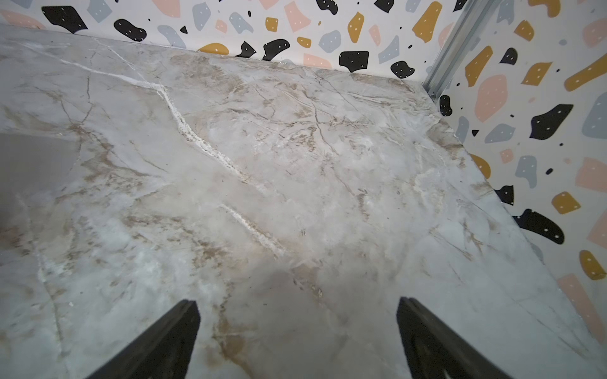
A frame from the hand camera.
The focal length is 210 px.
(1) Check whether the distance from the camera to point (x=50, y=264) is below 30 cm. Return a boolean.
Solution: true
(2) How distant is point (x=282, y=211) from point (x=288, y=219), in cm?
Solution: 0.9
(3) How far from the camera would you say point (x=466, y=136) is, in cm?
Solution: 35.0
